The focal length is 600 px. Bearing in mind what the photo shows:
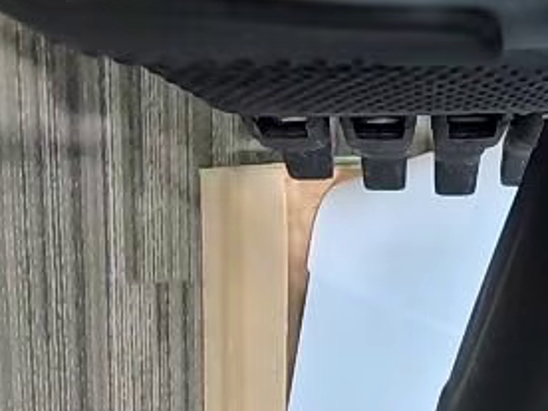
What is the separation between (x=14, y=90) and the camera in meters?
0.560

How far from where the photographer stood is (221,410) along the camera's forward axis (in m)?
0.565

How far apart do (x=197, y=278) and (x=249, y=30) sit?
0.563 metres

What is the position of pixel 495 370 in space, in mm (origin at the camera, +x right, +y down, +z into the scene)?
(26, 20, 68)

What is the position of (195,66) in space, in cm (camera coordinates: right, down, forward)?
(-0.9, -1.6, 7.6)

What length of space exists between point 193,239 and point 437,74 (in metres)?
0.539

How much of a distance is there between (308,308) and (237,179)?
14.0cm

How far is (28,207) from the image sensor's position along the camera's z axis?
0.567 metres

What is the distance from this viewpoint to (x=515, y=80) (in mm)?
79

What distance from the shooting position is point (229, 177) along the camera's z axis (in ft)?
1.759

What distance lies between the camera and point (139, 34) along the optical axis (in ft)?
0.205

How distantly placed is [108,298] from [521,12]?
0.571 metres

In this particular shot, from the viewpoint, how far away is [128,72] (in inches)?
22.95

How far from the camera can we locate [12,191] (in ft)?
1.846

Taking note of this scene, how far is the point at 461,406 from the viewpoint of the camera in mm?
75

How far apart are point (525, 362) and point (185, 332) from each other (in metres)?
0.567

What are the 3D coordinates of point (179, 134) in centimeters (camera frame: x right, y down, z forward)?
(-8.1, -6.4, 59.9)
